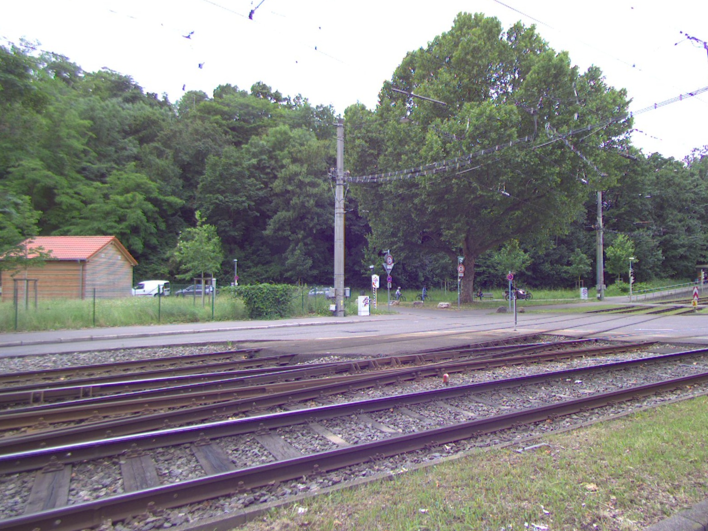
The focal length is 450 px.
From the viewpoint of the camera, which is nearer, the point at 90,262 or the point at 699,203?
the point at 90,262

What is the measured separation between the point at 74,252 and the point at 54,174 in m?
22.4

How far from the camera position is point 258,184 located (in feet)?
172

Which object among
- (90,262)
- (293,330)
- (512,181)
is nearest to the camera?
(293,330)

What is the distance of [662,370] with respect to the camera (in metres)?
8.35

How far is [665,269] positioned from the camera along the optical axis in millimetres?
60334

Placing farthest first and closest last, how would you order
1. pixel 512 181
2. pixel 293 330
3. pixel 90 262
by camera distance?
pixel 90 262 > pixel 512 181 > pixel 293 330

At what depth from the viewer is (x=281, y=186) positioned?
51.7 m

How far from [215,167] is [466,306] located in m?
33.0

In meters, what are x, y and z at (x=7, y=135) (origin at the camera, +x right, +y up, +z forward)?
(-13.82, 4.98, 18.73)

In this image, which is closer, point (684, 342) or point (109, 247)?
point (684, 342)

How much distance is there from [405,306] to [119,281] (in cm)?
2186

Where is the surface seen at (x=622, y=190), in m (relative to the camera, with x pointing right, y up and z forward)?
(41.49, 11.14, 67.87)

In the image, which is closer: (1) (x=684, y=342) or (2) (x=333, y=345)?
(2) (x=333, y=345)

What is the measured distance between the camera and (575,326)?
625 inches

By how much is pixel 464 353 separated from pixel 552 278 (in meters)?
54.2

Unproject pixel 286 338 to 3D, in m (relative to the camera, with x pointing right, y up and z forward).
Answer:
(-1.89, -1.99, 12.81)

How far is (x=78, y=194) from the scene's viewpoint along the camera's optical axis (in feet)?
167

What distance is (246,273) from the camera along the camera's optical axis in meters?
53.5

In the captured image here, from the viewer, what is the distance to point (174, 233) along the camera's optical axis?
180 feet

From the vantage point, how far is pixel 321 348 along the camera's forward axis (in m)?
10.6

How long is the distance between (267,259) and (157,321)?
116ft

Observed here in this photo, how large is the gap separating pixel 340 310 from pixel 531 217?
19518 mm
